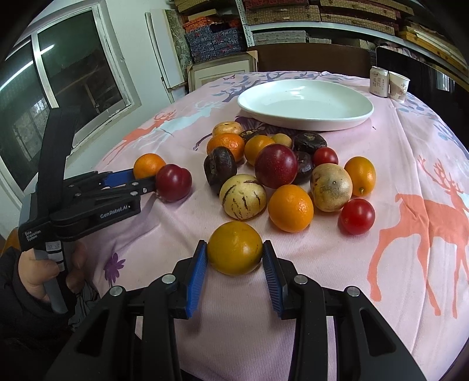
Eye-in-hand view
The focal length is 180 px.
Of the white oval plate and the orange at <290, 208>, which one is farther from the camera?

the white oval plate

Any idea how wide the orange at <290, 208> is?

about 3.6 centimetres

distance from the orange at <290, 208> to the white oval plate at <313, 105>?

about 28.0 centimetres

